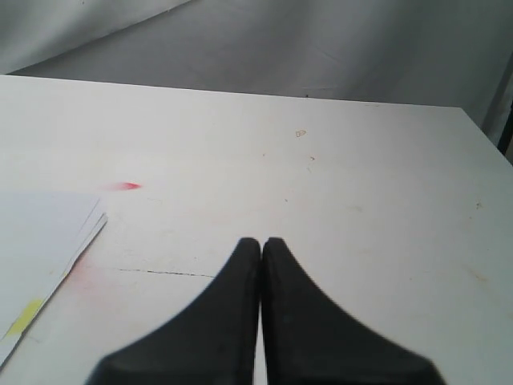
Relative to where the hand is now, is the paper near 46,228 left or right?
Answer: left
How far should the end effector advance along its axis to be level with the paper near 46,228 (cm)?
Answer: 24
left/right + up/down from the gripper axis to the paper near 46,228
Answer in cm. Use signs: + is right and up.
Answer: (-20, -10)
